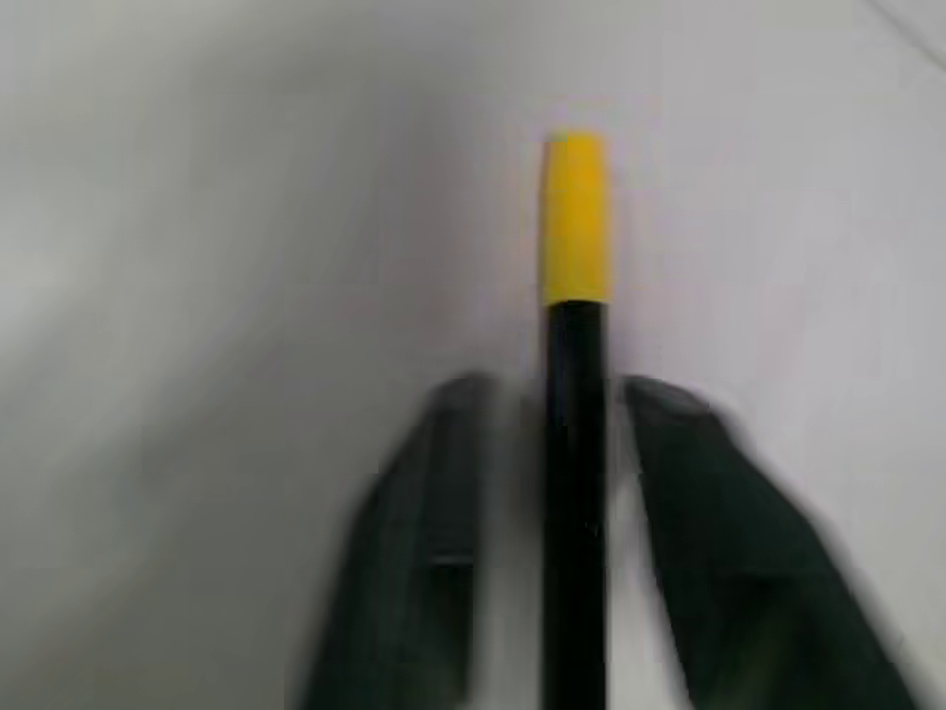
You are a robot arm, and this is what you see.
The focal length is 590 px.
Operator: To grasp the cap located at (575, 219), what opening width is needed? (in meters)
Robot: About 0.013 m.
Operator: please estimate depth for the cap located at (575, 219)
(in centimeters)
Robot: About 10.5 cm.
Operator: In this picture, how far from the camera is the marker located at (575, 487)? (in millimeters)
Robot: About 90 mm.
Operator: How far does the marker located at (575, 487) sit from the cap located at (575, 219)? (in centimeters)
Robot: About 4.7 cm.
